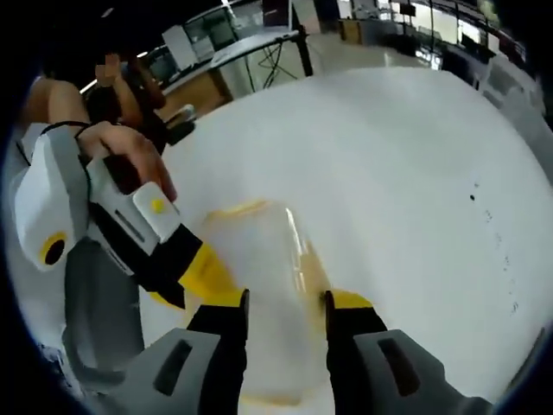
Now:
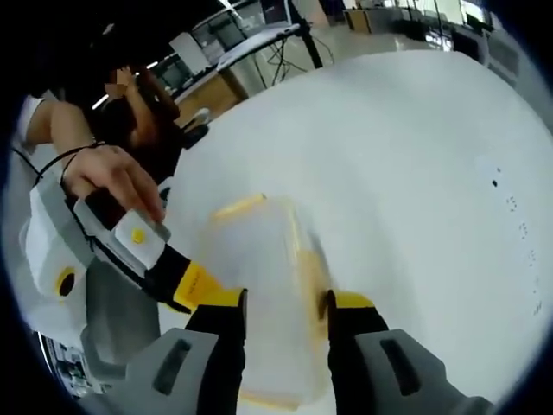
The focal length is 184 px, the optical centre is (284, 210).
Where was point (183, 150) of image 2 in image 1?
[167, 145]
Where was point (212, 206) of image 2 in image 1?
[199, 206]
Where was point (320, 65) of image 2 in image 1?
[311, 73]
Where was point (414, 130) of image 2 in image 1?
[401, 146]
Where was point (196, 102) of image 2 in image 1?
[180, 98]
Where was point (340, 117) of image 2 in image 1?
[331, 127]
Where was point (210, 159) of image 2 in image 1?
[196, 158]
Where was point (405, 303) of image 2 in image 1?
[392, 302]
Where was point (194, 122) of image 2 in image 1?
[178, 118]
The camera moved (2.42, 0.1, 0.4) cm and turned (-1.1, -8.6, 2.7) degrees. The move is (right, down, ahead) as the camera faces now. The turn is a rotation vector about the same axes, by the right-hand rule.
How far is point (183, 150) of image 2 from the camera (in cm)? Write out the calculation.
In image 1: (167, 145)
Lens distortion: too large to triangulate
Depth by eye: about 48.6 cm
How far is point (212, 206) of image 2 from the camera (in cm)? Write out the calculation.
In image 1: (199, 206)
Lens distortion: too large to triangulate
Depth by eye: about 29.5 cm
